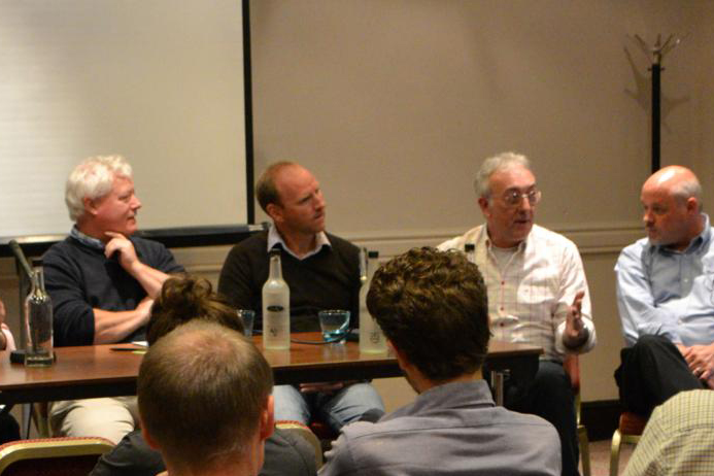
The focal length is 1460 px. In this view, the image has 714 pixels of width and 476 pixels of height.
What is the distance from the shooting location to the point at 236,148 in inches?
232

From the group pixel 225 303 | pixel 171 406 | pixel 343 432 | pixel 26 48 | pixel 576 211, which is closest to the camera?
pixel 171 406

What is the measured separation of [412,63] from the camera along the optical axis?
6506mm

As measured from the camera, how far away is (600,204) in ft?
22.7

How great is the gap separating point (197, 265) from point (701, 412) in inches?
155

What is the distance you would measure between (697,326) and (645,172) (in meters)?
1.98

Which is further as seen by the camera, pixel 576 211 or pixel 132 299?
pixel 576 211

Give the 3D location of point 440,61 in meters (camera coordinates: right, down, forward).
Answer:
(0.37, -0.78, 6.56)

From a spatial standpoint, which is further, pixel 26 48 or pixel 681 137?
pixel 681 137

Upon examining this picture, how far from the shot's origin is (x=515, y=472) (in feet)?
8.76

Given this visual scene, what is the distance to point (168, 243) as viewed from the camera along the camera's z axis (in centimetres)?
575

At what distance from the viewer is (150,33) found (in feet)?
18.8

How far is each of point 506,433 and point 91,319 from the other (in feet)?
7.22

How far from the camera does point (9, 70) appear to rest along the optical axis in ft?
18.2

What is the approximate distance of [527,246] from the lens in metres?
5.16

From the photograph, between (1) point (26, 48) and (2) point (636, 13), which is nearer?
(1) point (26, 48)

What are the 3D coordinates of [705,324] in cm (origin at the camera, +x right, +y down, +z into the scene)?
(119, 30, 512)

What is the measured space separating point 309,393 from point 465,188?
2162 mm

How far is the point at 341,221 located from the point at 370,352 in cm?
222

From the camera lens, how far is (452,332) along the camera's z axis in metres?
2.82

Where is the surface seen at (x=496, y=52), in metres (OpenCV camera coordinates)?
(0.62, -0.83, 6.68)

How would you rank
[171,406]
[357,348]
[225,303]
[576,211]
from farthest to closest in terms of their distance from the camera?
[576,211] > [357,348] > [225,303] > [171,406]

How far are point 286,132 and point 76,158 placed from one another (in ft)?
3.25
